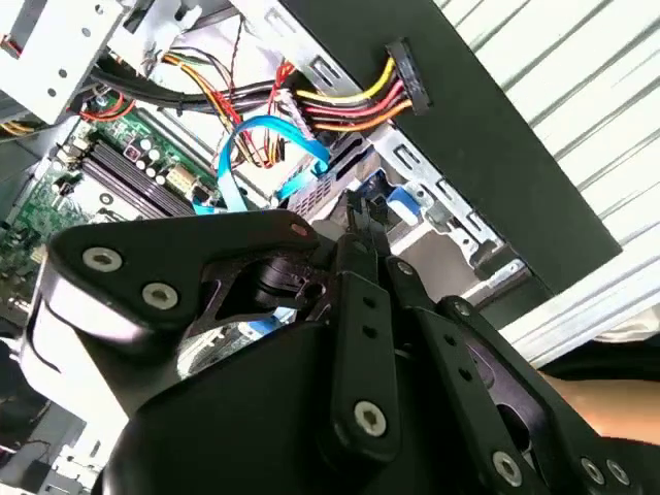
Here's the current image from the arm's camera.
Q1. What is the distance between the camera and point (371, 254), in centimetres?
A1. 12.4

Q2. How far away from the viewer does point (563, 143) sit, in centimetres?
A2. 34.0

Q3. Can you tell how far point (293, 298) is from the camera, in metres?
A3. 0.114

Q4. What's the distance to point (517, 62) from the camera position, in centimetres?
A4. 30.7

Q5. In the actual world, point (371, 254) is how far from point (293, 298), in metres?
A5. 0.028

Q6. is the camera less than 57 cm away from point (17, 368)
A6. yep

